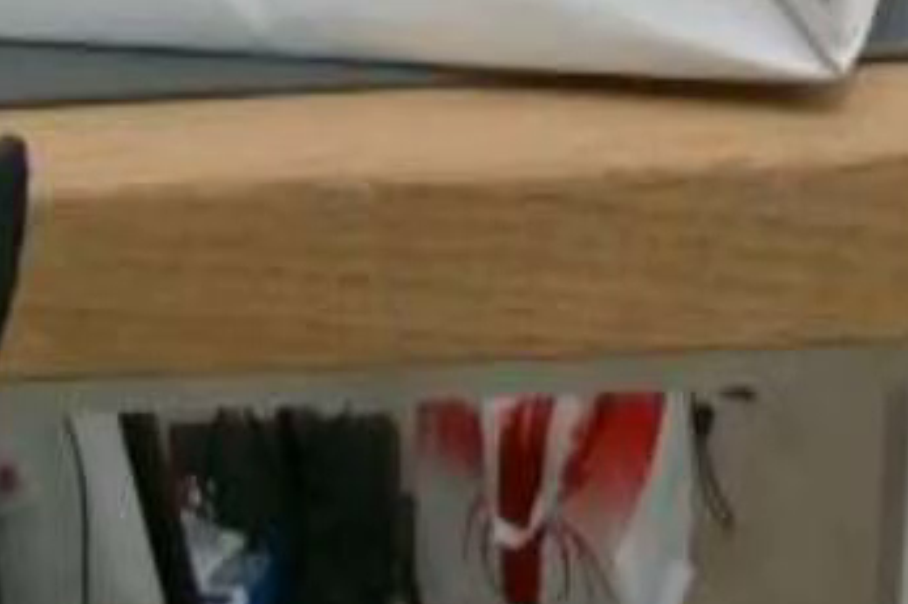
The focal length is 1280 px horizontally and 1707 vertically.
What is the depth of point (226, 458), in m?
1.585
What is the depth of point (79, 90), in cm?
20.8
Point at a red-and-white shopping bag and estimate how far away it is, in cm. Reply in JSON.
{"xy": [550, 495], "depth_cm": 134.1}
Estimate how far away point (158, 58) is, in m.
0.223
